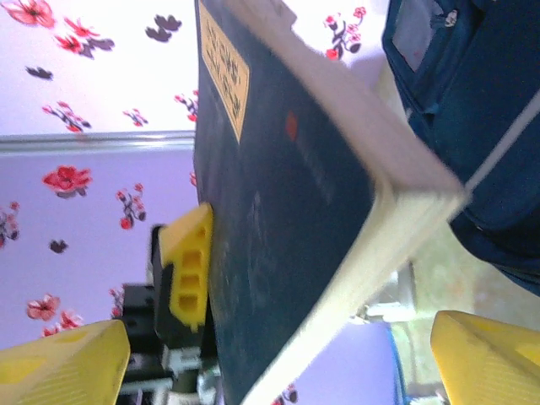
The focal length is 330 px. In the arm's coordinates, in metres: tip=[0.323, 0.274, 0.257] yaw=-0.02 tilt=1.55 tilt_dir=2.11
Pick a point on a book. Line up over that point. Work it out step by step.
Book: at (287, 211)
Going straight down, the gripper lands at: (278, 331)
Offset right in the image ~ 0.025 m
Offset up in the image ~ 0.024 m
Image right, in the arm's axes = (cos(yaw), sin(yaw)) = (cos(-0.02), sin(-0.02)) = (1.000, -0.020)
Image up, in the arm's axes = (-sin(yaw), cos(yaw)) = (0.020, 1.000)
Move = offset right * image right + offset up * image up = 0.025 * (1.000, -0.020) + 0.024 * (0.020, 1.000) = (0.025, 0.024) m
Goal = tip + move = (0.323, 0.274) + (0.025, 0.024) = (0.348, 0.298) m
Length of the move = sqrt(0.025**2 + 0.024**2) = 0.035 m
Lined up before moving (within 0.02 m)? 0.035 >= 0.02, so no
